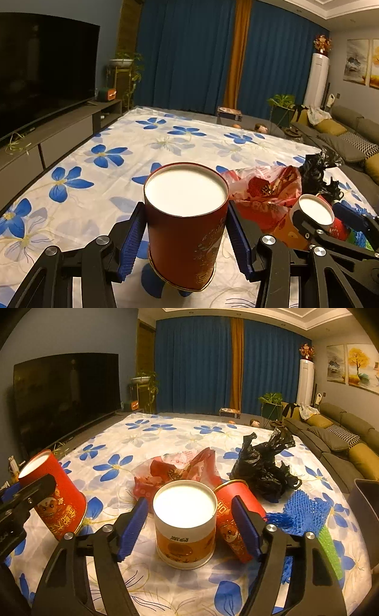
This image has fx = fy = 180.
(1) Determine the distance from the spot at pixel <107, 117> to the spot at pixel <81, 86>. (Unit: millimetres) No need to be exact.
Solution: The distance is about 485 mm.
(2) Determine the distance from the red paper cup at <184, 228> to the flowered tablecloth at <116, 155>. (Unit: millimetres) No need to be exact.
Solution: The distance is about 309 mm.
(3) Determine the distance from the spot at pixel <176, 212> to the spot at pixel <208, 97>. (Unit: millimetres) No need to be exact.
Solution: The distance is about 3273 mm.
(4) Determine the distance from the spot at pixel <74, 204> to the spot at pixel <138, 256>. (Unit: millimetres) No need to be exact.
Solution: The distance is about 125 mm.
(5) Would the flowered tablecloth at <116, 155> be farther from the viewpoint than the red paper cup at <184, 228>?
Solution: yes
